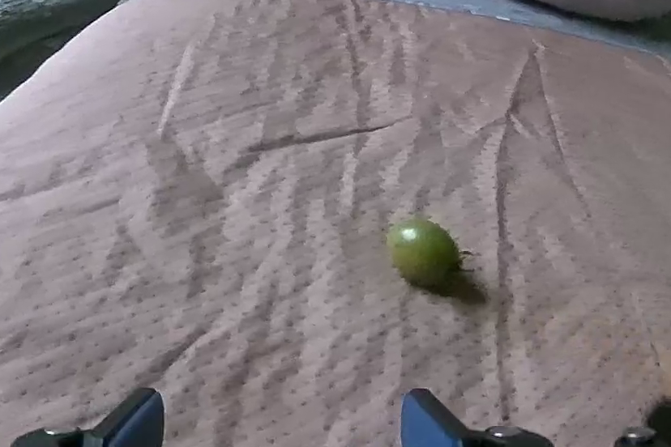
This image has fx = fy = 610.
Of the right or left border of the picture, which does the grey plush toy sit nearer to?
left

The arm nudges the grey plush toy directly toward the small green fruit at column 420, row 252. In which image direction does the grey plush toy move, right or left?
right

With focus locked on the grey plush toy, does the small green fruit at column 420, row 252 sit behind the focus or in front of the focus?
in front of the focus

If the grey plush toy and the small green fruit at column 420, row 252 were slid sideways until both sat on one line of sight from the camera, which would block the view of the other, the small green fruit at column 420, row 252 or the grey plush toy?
the small green fruit

